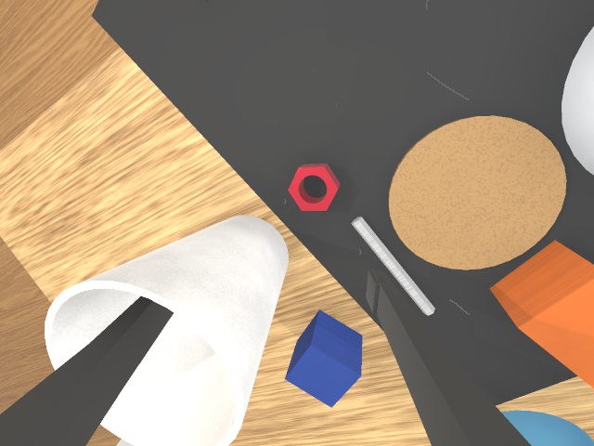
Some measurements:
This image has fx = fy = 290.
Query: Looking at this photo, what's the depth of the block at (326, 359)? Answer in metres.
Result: 0.178 metres
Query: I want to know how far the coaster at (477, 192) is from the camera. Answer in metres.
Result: 0.156 metres
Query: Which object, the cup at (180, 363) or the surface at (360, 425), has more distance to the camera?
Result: the surface at (360, 425)
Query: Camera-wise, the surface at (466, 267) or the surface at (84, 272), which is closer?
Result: the surface at (466, 267)
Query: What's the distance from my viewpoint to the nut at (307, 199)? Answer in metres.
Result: 0.174 metres
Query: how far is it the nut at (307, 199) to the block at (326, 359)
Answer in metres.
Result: 0.099 metres
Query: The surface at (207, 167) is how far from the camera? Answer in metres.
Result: 0.192 metres
